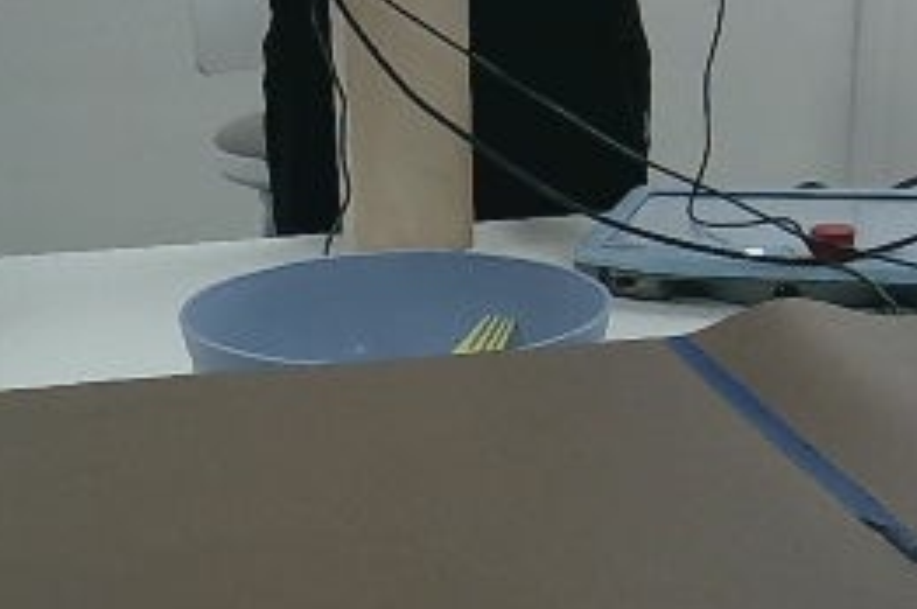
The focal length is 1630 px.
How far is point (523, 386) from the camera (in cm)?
60.4
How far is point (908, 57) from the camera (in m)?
2.574
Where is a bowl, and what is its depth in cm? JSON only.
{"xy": [379, 306], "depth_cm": 82.1}
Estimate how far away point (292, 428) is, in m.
0.573
